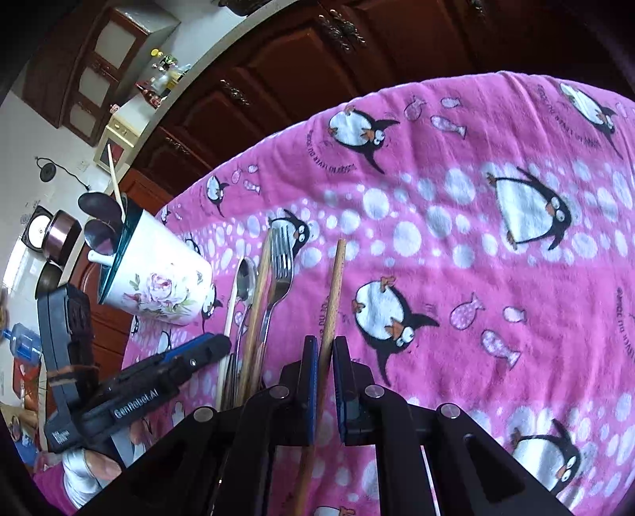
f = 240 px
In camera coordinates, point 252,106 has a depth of 26.9in.
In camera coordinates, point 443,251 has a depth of 5.1in.
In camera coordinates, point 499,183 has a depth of 4.3in.
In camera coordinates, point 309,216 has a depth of 7.8in.
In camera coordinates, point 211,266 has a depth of 10.9in.
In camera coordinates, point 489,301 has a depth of 4.1in.
